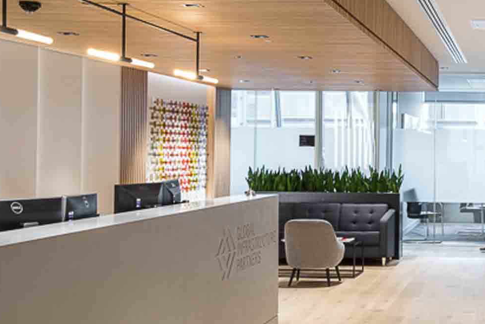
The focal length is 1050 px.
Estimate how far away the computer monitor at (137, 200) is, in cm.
739.8
